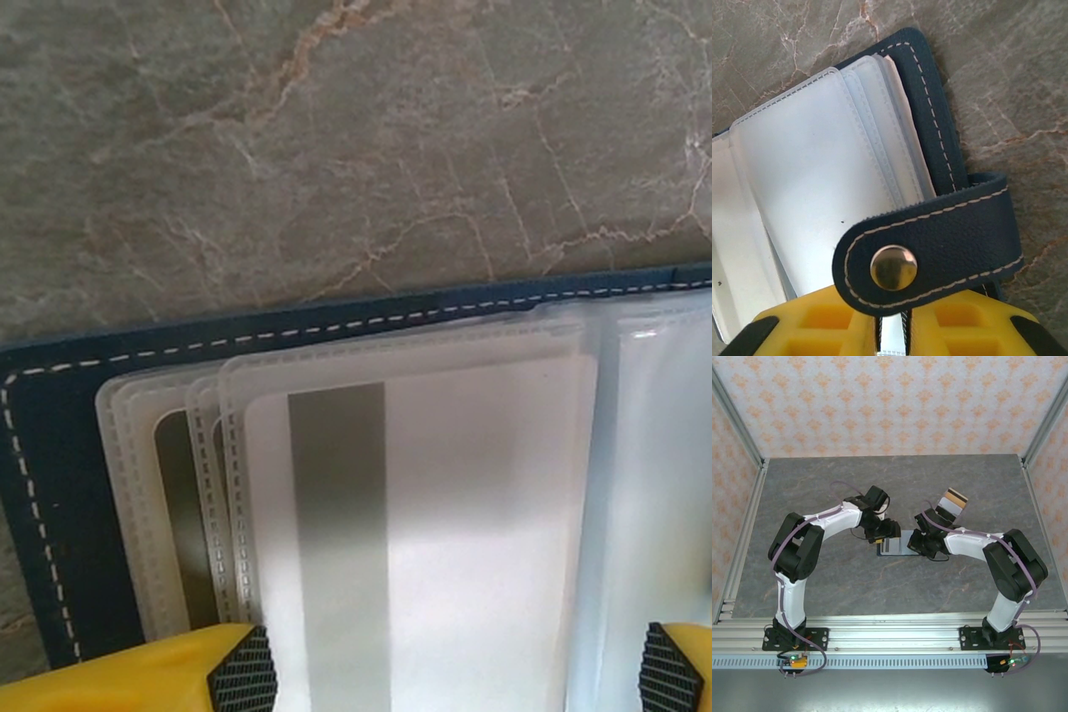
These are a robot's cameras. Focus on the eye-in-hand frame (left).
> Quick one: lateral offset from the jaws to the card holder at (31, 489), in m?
left 0.052
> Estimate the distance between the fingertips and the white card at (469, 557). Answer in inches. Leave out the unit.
0.6
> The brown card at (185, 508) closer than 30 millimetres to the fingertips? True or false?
False.
